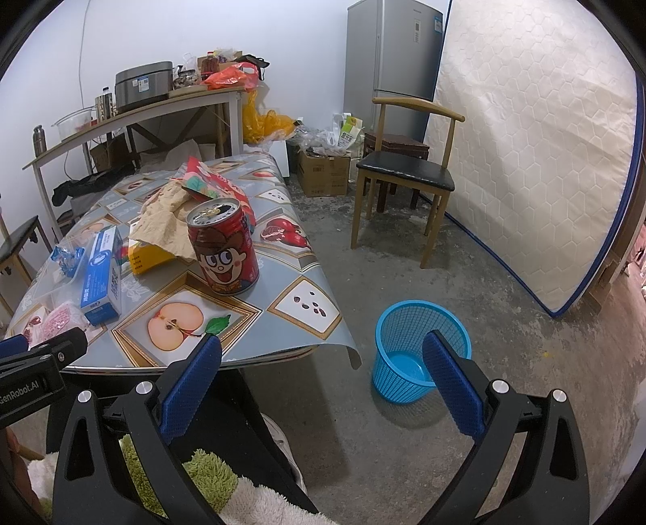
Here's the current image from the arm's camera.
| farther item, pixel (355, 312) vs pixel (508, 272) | Pixel (508, 272). |
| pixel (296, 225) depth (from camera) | 400mm. |
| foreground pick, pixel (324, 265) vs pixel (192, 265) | Pixel (192, 265). |
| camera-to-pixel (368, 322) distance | 839mm. |
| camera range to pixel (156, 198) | 319mm. |
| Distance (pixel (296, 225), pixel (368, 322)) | 551mm. |
